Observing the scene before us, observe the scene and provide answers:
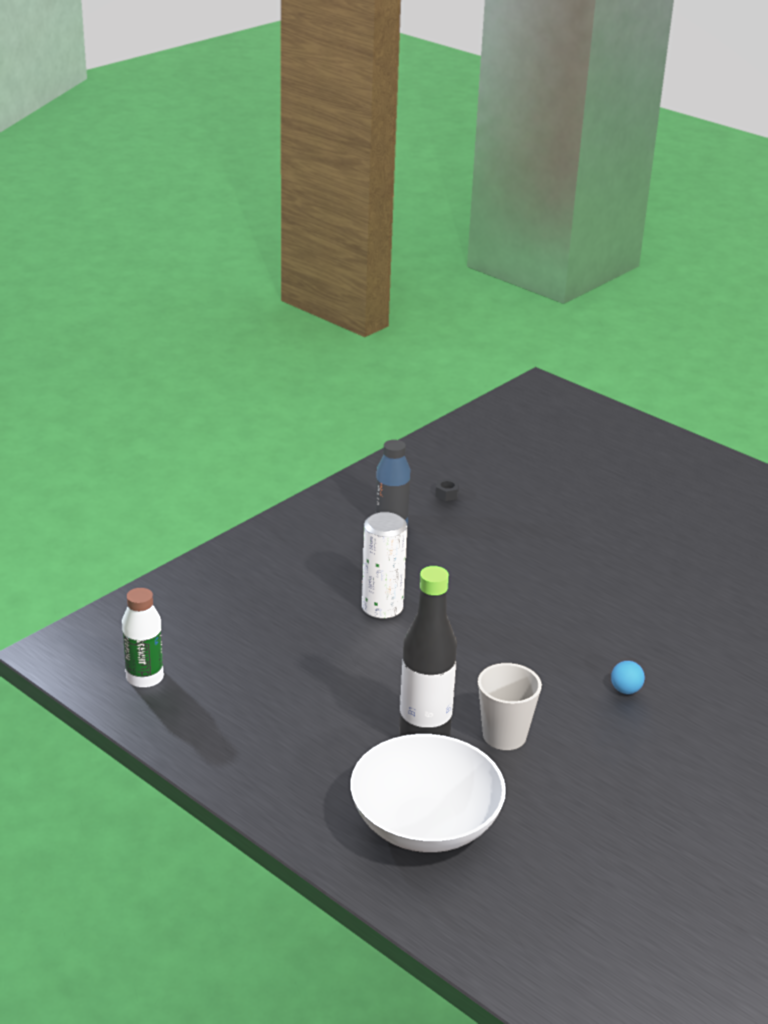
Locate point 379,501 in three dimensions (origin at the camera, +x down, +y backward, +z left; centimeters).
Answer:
(-1.5, -216.4, 0.6)

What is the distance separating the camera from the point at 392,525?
6.401ft

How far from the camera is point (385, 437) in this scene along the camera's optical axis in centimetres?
422.0

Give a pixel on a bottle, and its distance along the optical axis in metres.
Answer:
(429,662), 1.723 metres

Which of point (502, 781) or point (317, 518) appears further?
point (317, 518)

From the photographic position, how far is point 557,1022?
148.0 centimetres

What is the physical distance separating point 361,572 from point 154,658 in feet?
1.149

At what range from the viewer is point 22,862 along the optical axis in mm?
2863

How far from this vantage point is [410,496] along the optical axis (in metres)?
2.262

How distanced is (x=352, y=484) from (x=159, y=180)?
3.757m

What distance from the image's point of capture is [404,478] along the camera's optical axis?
84.26 inches

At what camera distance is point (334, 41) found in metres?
4.335

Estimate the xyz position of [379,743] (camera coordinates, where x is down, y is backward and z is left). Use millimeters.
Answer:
(268, -1807, 5)

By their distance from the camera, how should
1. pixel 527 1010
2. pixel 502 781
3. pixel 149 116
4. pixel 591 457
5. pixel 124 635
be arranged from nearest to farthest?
1. pixel 527 1010
2. pixel 502 781
3. pixel 124 635
4. pixel 591 457
5. pixel 149 116

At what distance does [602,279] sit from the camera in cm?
508.8

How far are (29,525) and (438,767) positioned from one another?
89.36 inches

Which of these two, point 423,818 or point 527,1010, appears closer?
point 527,1010

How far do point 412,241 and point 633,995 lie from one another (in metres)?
4.098
